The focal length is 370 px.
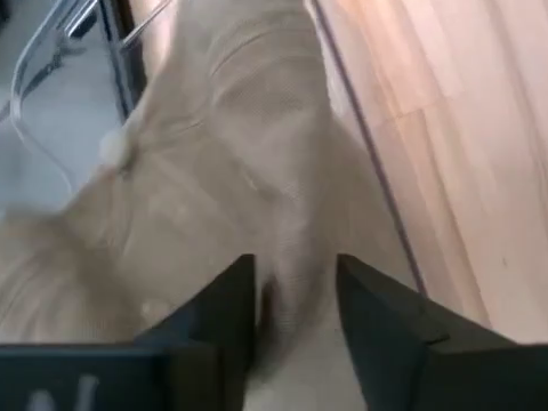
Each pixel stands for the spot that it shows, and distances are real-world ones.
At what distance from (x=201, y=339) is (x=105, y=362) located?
27mm

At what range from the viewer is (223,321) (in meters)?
0.07

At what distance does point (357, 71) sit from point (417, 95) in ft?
0.11

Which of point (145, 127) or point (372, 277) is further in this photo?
point (145, 127)

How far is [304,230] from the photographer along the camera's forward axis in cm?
10.9

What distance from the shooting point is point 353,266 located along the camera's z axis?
0.10 metres

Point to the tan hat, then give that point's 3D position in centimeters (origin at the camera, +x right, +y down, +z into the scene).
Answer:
(227, 183), at (-1.8, -0.9, 14.3)

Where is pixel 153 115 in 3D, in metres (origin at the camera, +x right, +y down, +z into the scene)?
(-0.050, -0.037, 0.152)

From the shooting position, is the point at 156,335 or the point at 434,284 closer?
the point at 156,335

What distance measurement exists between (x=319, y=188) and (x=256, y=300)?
0.04m

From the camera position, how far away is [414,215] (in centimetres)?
18.3

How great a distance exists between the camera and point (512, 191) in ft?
0.53

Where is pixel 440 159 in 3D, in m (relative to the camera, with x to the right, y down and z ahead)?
(0.079, -0.022, 0.177)

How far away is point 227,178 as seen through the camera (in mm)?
143

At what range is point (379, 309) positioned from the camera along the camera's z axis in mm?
75

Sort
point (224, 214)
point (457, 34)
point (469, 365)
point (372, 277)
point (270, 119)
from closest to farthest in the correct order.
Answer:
point (469, 365), point (372, 277), point (270, 119), point (224, 214), point (457, 34)

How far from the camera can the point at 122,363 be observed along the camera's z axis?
0.113 feet

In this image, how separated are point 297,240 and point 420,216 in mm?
98
